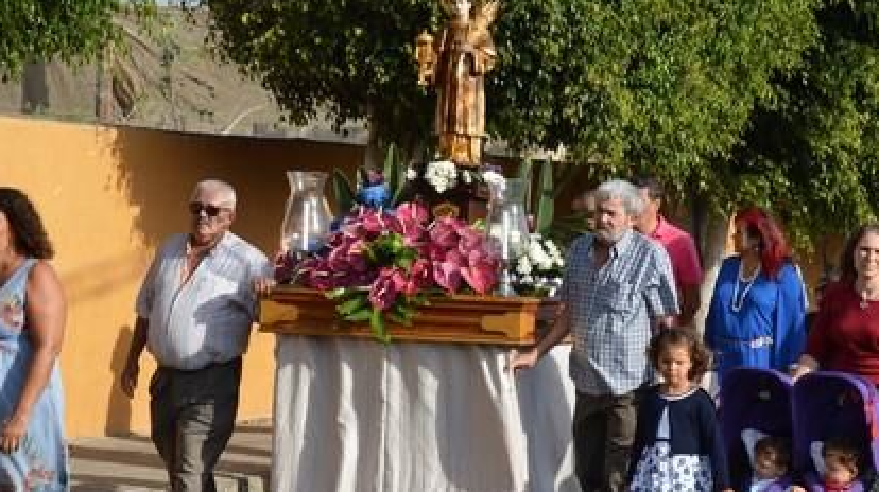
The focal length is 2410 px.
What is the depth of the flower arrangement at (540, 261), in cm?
1208.6
